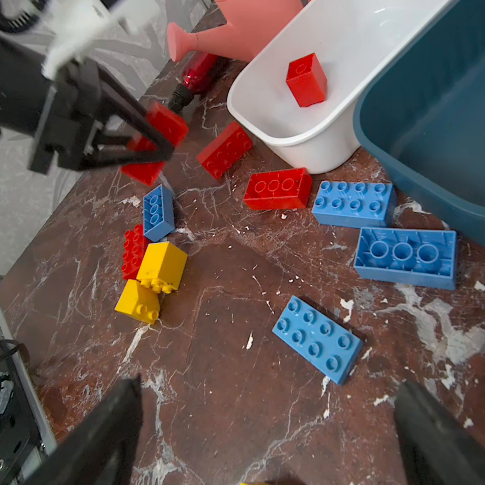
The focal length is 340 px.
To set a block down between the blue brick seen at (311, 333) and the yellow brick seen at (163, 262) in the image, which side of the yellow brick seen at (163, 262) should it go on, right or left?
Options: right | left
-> right
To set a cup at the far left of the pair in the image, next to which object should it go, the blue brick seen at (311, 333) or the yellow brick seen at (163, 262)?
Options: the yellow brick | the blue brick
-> the yellow brick
